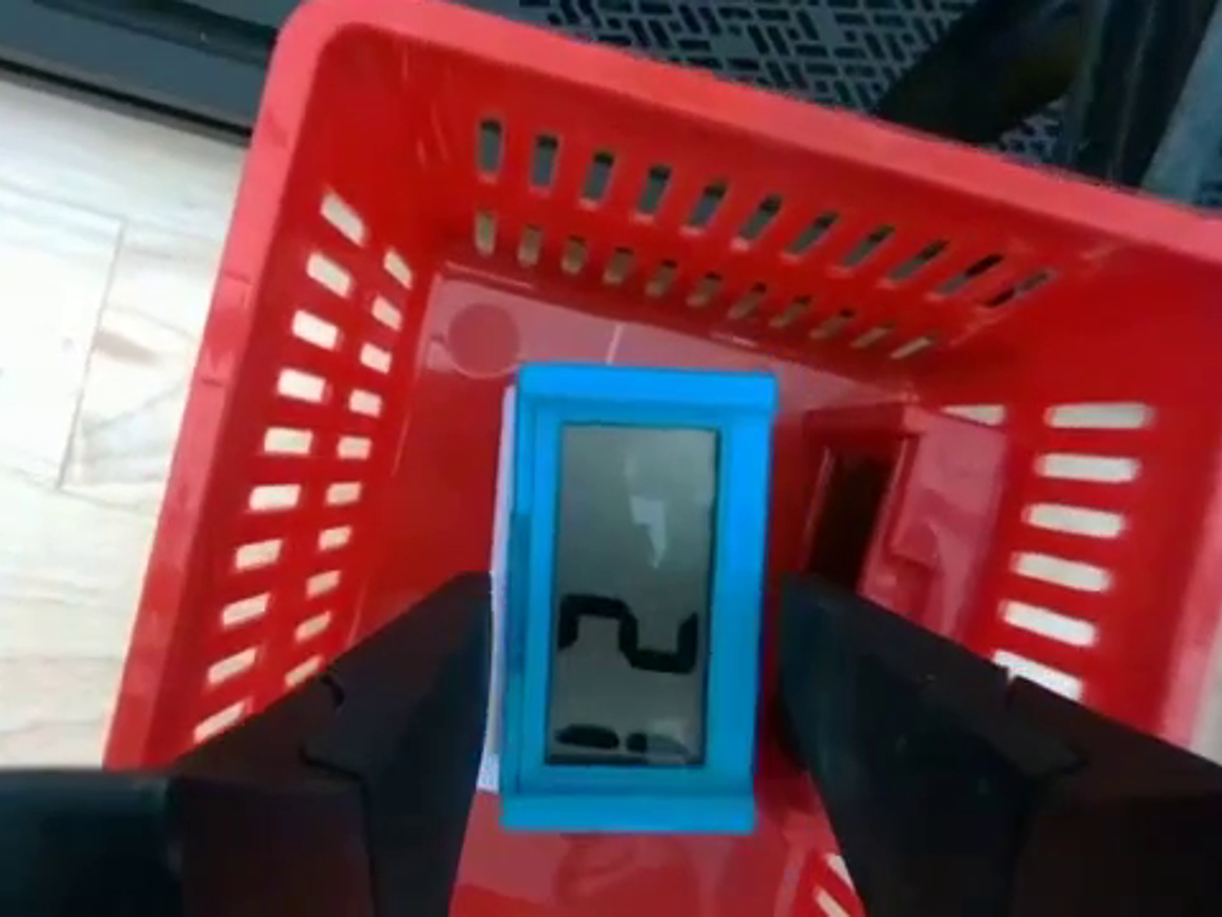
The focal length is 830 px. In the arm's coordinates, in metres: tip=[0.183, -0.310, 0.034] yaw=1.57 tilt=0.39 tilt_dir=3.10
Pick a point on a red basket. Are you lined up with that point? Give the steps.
Red basket: pixel (372, 383)
Going straight down, the gripper lands at: (634, 604)
Offset right in the image ≈ -0.038 m
Offset up in the image ≈ 0.032 m
Image right, in the arm's axes = (cos(yaw), sin(yaw)) = (cos(1.57), sin(1.57)) = (0.001, 1.000)
Image up, in the arm's axes = (-sin(yaw), cos(yaw)) = (-1.000, 0.001)
Move = offset right × image right + offset up × image up = -0.038 × (0.001, 1.000) + 0.032 × (-1.000, 0.001) = (-0.032, -0.038) m
New position = tip + move = (0.183, -0.310) + (-0.032, -0.038) = (0.151, -0.348) m
Distance to move = √((-0.032)² + (-0.038)²) = 0.050 m
Lined up (within 0.02 m)? 0.050 ≥ 0.02, so no
